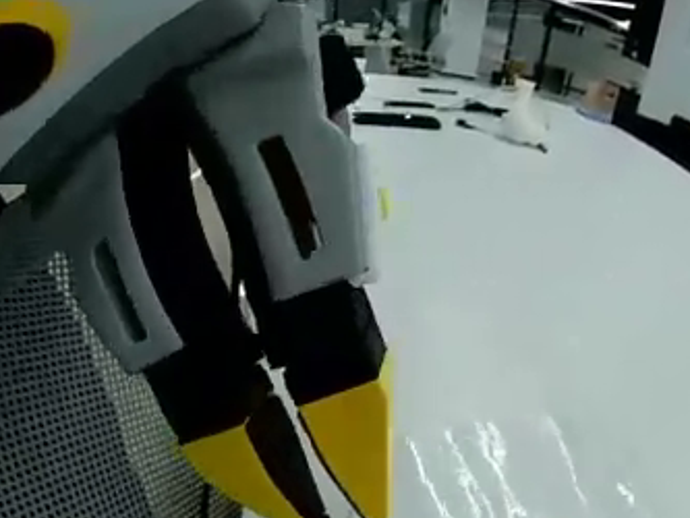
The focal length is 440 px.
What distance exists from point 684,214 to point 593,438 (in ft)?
2.23

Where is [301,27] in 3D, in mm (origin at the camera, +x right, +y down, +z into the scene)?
(-10, -50, 84)

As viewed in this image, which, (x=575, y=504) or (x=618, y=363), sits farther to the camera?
(x=618, y=363)

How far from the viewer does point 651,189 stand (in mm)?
736

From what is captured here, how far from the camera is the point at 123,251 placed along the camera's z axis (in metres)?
0.10

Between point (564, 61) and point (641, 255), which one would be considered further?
point (564, 61)

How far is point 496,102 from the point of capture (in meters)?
1.19

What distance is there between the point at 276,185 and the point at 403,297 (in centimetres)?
25.6

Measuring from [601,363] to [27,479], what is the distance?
1.186 ft

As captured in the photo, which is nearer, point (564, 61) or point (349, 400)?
point (349, 400)

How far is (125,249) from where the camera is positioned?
9.7cm

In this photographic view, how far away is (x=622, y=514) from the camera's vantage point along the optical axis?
0.585ft

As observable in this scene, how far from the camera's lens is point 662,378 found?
27.6cm

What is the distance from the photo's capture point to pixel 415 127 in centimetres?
80.6

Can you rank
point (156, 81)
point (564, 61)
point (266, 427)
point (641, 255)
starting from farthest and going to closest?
point (564, 61) → point (641, 255) → point (266, 427) → point (156, 81)

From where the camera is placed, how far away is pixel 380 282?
0.35 m

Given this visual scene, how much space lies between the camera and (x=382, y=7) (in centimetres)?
542.8

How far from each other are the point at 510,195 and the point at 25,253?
535mm

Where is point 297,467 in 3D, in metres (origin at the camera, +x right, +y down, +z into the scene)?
(-0.014, 0.059, 0.114)

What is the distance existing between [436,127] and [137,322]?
2.602 feet

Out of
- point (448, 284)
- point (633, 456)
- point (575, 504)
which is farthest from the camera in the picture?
point (448, 284)

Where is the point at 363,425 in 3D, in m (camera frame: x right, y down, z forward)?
(0.004, 0.038, 0.095)

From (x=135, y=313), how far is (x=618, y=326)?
372 mm
